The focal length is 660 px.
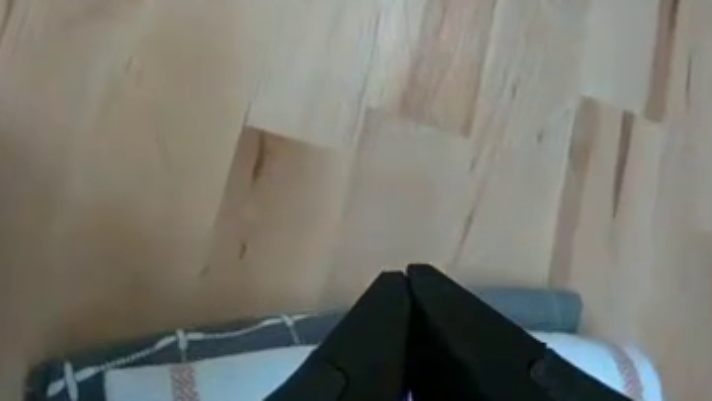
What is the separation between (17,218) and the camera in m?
0.217

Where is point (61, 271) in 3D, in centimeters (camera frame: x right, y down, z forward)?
(-9.8, 2.3, 21.8)

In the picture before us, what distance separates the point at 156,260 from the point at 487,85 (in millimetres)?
145

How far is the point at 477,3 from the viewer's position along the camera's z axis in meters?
0.269

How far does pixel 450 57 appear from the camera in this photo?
0.263 m

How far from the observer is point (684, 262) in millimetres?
277

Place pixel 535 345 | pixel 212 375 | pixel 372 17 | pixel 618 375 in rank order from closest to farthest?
pixel 535 345
pixel 212 375
pixel 618 375
pixel 372 17

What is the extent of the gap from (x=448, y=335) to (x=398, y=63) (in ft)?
0.630

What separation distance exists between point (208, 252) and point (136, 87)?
0.212 feet

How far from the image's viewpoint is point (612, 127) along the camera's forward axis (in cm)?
27.8

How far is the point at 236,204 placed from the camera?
0.771ft

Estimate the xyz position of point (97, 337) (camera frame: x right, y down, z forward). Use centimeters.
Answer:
(-8.6, 4.6, 21.8)

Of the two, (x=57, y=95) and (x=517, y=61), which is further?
(x=517, y=61)

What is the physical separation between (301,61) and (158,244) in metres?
0.086

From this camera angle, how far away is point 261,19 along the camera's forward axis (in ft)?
0.808

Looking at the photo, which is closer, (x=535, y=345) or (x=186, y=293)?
(x=535, y=345)

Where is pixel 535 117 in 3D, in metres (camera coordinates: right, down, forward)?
(0.074, -0.034, 0.269)

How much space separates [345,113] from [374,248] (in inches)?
2.06

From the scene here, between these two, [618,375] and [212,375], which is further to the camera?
[618,375]

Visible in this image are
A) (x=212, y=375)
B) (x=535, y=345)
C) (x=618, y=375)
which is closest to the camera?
(x=535, y=345)

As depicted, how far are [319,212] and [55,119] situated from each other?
9.8cm

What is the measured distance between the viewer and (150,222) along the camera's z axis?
227mm

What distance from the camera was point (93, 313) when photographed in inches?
8.61
